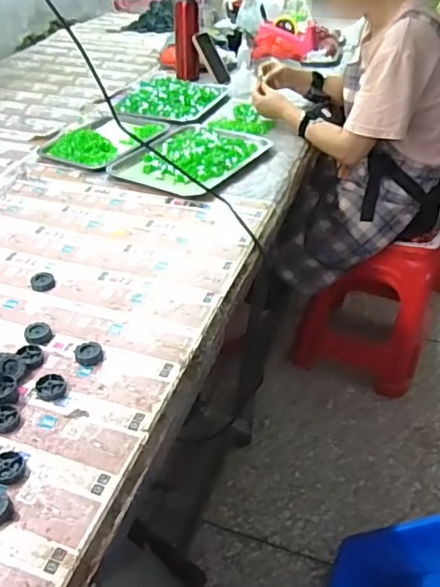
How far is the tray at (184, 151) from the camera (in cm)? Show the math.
Edges: (108, 175), (271, 144)
Real span ≈ 38.5 cm
Span in pixels = √((271 - 108)² + (175 - 144)²) = 166 px
Focal length ≈ 530 px
Distance = focal length × real span / span in pixels = 530 × 38.5 / 166 = 122.9 cm
